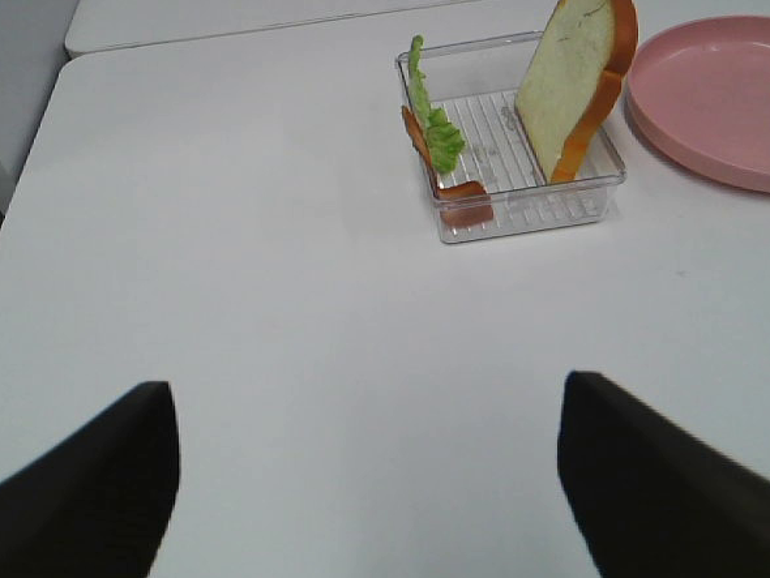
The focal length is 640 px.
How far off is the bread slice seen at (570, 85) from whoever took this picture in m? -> 0.469
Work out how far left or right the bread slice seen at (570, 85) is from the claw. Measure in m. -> right by 0.155
